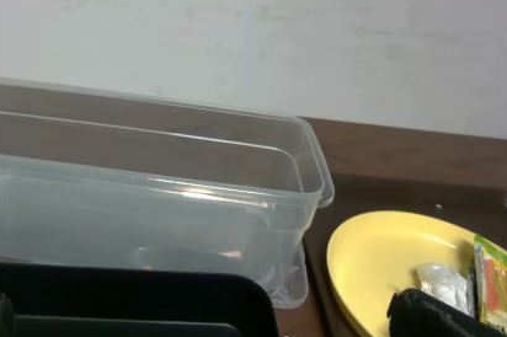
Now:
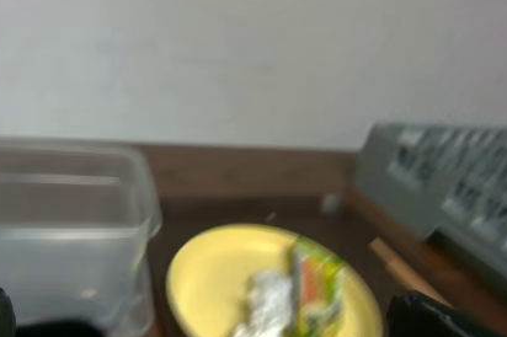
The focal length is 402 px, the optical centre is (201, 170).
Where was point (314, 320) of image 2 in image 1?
[498, 330]
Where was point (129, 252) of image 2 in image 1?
[296, 220]
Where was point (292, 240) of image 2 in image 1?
[468, 237]
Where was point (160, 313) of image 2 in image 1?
[316, 287]
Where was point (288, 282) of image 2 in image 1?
[465, 281]
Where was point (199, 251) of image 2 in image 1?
[359, 232]
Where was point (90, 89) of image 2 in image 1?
[249, 57]
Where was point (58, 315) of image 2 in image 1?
[218, 270]
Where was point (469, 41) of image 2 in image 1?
out of view
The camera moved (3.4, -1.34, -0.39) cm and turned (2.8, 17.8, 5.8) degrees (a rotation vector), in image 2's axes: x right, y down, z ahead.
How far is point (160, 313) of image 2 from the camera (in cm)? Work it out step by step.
Match in image 1: (316, 287)
Lens distortion: small
Without the rotation = (316, 287) rotated by (-2.8, -17.8, -5.8) degrees = (201, 297)
Parallax in x = 201 - 160 = 41 px
Pixels from centre = 201 - 201 = 0 px
Depth = (focal length * move right - pixels from centre * move ahead) / parallax = (402 * 3.4 - 0 * (-0.39)) / 41 = (1366.8 - 0) / 41 = 1366.8 / 41 = 33.3 cm
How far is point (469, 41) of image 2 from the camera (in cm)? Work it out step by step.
Match in image 1: out of view, so can't triangulate
Depth by eye ~ 73.1 cm
